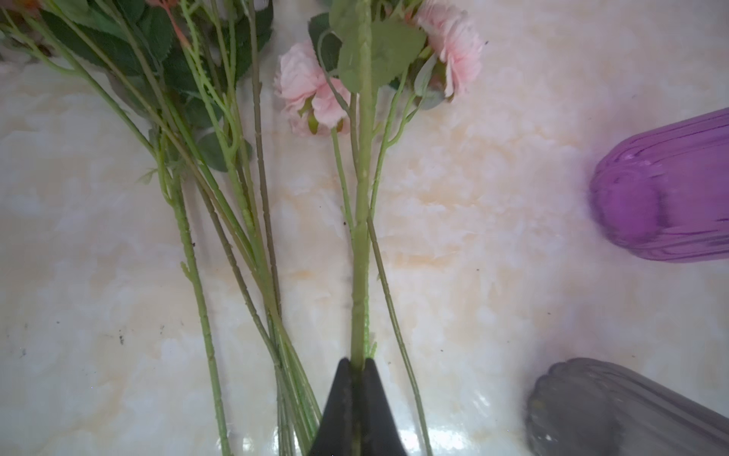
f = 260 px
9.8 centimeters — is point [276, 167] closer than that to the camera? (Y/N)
N
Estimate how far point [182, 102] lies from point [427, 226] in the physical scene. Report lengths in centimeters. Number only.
20.9
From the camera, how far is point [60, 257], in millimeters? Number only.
181
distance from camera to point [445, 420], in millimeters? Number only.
197
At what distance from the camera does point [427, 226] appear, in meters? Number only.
0.216
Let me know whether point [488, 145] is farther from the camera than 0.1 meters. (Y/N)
Y
